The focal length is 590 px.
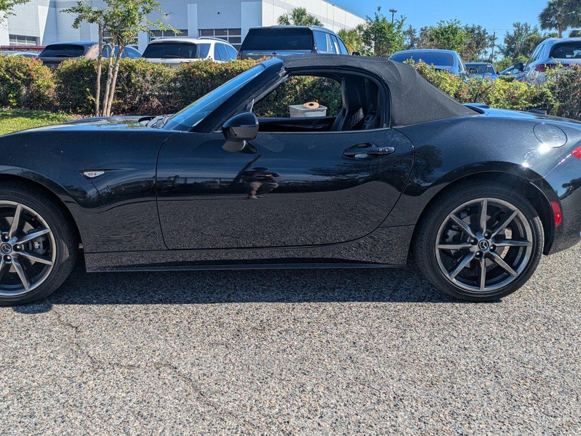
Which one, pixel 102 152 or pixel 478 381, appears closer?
pixel 478 381

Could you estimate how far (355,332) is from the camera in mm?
3188

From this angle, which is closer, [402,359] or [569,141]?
[402,359]

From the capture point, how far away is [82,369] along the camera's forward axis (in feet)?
8.91

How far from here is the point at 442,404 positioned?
8.33ft

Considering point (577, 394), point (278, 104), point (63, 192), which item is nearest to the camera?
point (577, 394)

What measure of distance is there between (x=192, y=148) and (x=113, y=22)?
846 centimetres

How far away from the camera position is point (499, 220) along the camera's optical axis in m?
3.61

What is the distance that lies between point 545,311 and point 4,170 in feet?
10.6

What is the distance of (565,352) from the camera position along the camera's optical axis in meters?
3.03

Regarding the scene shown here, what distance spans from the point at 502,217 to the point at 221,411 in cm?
211

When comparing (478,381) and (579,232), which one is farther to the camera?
(579,232)

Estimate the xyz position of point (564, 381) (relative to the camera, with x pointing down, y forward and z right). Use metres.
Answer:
(0.74, 2.76, 1.24)

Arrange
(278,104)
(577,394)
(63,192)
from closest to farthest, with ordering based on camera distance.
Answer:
1. (577,394)
2. (63,192)
3. (278,104)

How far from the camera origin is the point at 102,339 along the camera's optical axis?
3.02 metres

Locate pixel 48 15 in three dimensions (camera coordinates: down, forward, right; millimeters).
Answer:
(-15848, 44799, -18919)

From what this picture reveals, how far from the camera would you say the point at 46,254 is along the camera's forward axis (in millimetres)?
3362

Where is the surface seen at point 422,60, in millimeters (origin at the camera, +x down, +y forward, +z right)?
(-3134, 11832, 2613)

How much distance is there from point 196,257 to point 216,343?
59 centimetres

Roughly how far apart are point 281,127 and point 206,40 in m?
10.4

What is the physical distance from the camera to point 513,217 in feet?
11.7

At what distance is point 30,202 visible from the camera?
128 inches

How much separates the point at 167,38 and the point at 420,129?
36.7ft
